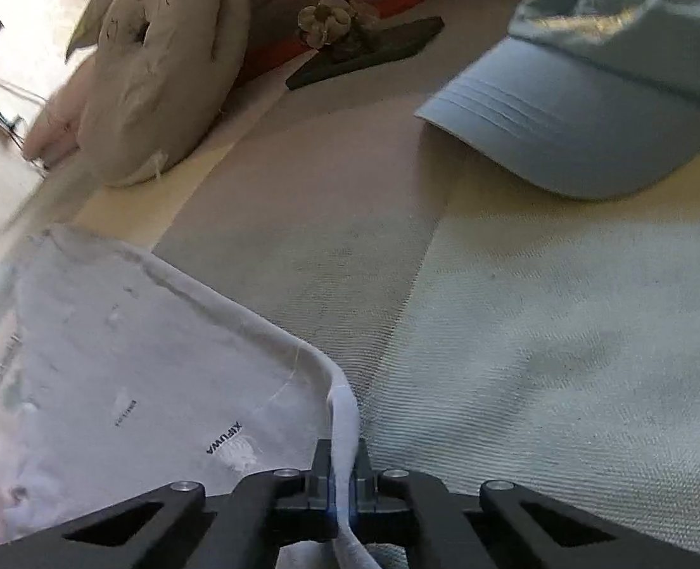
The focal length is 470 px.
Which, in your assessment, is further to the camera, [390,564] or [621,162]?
[621,162]

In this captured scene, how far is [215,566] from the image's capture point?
5.7 centimetres

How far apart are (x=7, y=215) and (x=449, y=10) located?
196.9cm

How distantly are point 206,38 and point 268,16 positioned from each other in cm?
11.2

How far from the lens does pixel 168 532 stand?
65mm

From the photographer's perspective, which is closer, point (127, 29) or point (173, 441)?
point (173, 441)

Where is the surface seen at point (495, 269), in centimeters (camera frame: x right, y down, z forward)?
(5.7, -0.7, 17.9)

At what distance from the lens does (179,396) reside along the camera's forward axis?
21.8cm

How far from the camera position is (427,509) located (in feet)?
0.250

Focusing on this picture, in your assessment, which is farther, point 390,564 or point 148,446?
point 148,446

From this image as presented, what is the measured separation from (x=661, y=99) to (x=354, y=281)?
169 millimetres

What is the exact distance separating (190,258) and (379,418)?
0.199 metres

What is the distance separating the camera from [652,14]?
0.537ft

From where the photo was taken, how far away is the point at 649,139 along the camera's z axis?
0.171m

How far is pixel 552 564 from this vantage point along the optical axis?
0.190ft

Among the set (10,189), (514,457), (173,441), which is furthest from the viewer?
(10,189)

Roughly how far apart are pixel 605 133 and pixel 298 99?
303 millimetres

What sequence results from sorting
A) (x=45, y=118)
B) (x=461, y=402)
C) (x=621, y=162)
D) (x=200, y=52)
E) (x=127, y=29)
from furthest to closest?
(x=45, y=118)
(x=127, y=29)
(x=200, y=52)
(x=621, y=162)
(x=461, y=402)

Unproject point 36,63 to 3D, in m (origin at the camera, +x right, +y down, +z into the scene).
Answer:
(-1.413, -1.076, 1.653)

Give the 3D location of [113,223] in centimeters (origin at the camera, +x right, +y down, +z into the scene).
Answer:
(-25.6, -7.2, 46.8)

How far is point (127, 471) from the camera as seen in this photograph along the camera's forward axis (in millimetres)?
202

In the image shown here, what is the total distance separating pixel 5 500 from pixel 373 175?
344 mm

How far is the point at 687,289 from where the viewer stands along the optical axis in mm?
133
